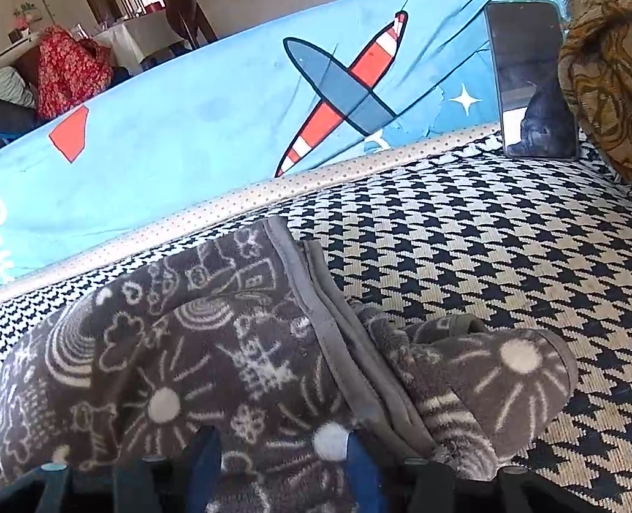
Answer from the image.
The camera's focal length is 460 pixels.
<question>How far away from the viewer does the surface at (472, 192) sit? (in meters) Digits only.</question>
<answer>0.358</answer>
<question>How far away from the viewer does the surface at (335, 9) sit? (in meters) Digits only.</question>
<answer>0.417</answer>
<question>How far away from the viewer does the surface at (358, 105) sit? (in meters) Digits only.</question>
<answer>0.439</answer>
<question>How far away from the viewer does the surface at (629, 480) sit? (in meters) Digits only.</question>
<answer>0.145</answer>
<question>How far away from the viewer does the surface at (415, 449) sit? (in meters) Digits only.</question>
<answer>0.152</answer>
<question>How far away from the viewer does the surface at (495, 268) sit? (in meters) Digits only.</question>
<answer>0.278</answer>
